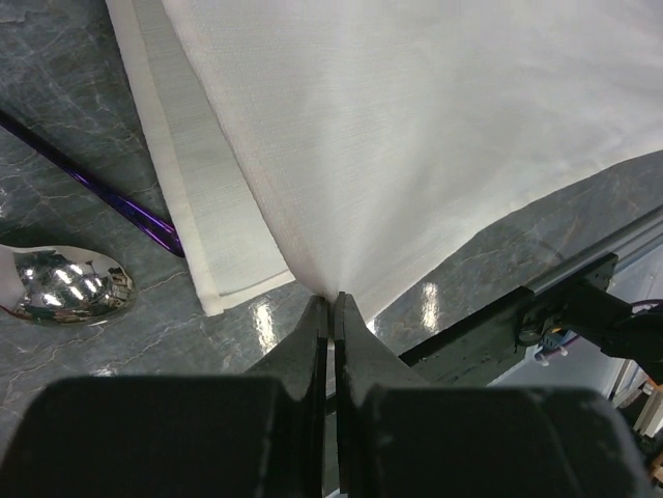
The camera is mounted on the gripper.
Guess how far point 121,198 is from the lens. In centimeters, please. 18.4
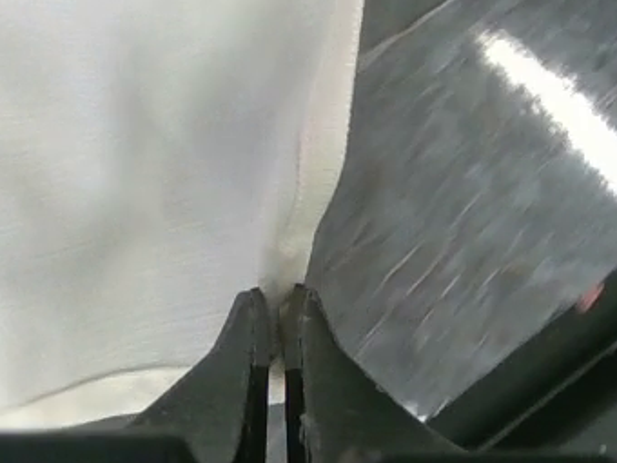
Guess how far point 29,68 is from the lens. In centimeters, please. 15.9
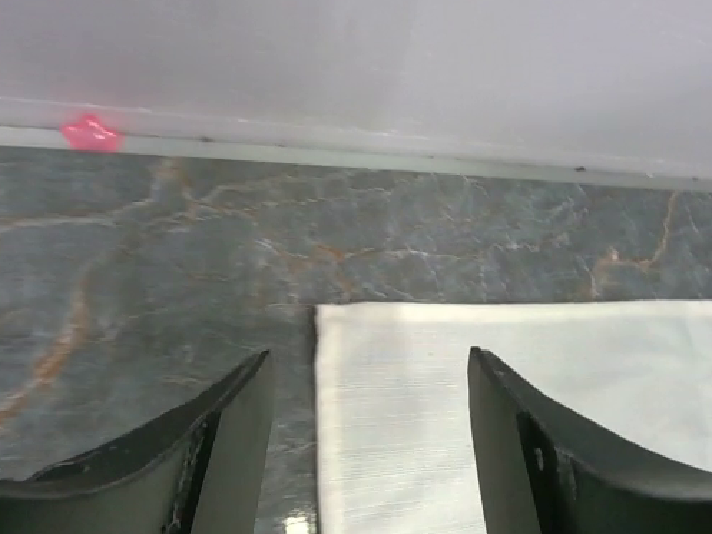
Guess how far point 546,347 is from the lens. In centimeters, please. 28.2
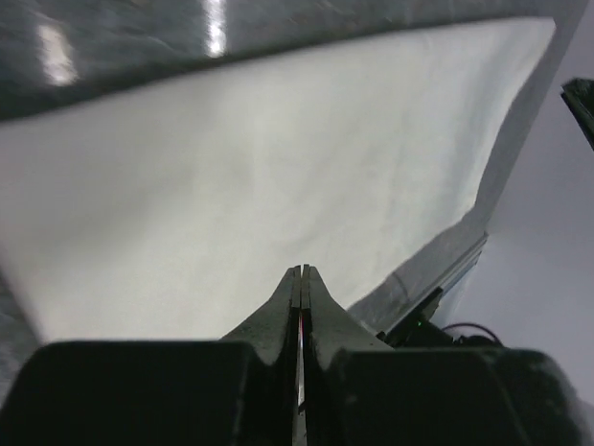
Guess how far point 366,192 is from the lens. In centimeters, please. 28.5
